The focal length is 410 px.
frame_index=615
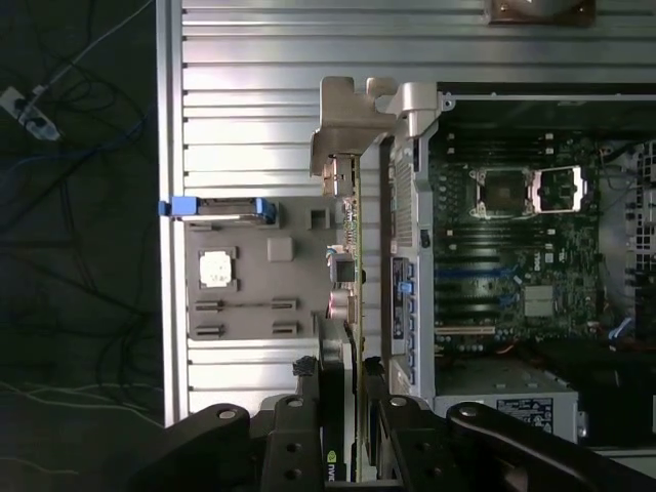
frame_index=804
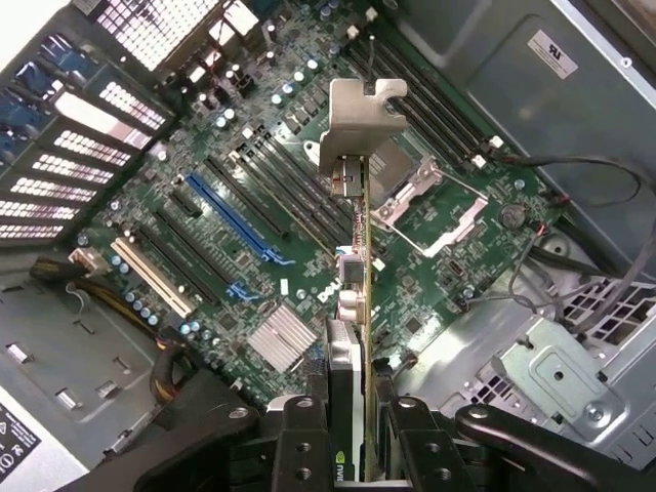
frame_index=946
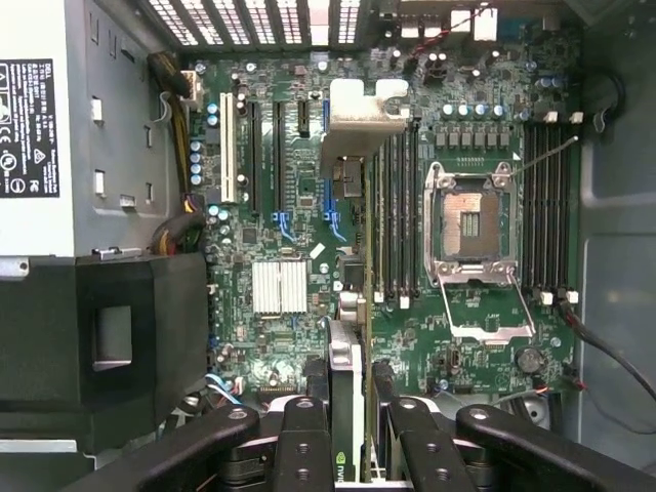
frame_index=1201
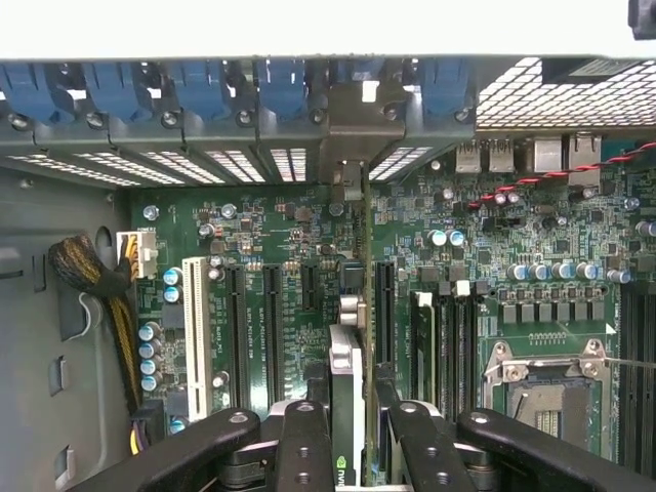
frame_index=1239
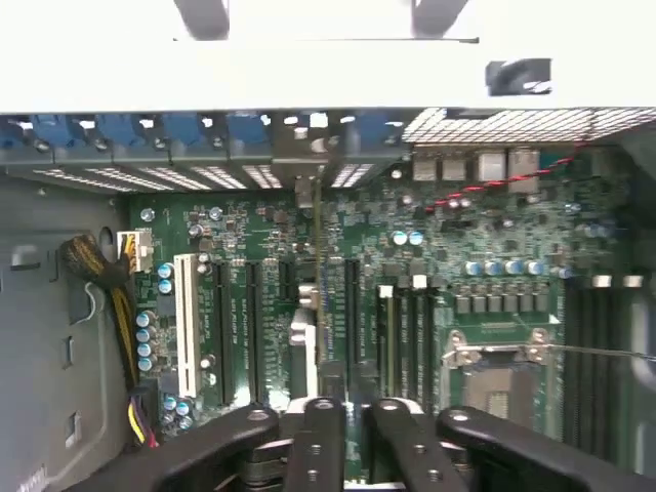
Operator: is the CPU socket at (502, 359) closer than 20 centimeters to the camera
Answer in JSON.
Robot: {"answer": false}
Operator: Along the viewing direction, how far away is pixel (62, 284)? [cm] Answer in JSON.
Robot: {"answer_cm": 18.9}
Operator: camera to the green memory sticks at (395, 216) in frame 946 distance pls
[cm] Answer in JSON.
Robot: {"answer_cm": 33.2}
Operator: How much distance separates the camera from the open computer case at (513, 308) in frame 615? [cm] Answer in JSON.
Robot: {"answer_cm": 58.8}
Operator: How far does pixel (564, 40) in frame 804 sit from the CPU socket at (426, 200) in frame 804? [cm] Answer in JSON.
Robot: {"answer_cm": 15.2}
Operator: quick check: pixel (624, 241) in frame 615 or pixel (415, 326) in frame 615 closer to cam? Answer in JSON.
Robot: {"answer": "pixel (415, 326) in frame 615"}
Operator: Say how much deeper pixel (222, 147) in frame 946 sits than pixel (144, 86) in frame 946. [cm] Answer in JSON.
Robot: {"answer_cm": 5.2}
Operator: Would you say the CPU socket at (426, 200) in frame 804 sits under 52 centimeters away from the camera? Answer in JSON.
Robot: {"answer": true}
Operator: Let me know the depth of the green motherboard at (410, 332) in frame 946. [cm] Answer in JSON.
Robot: {"answer_cm": 33.8}
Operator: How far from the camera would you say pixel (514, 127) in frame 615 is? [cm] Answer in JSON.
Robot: {"answer_cm": 57.7}
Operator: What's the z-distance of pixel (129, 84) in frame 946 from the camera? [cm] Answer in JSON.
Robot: {"answer_cm": 24.9}
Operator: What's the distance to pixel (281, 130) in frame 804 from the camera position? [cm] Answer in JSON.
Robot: {"answer_cm": 33.6}
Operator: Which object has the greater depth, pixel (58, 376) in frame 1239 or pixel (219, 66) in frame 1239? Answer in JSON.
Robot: {"answer": "pixel (58, 376) in frame 1239"}
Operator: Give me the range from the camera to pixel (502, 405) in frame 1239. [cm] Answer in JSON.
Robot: {"answer_cm": 26.3}
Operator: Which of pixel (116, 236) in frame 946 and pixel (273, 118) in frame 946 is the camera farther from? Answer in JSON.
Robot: {"answer": "pixel (273, 118) in frame 946"}
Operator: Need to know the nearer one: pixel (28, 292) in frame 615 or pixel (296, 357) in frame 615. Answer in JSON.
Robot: {"answer": "pixel (296, 357) in frame 615"}
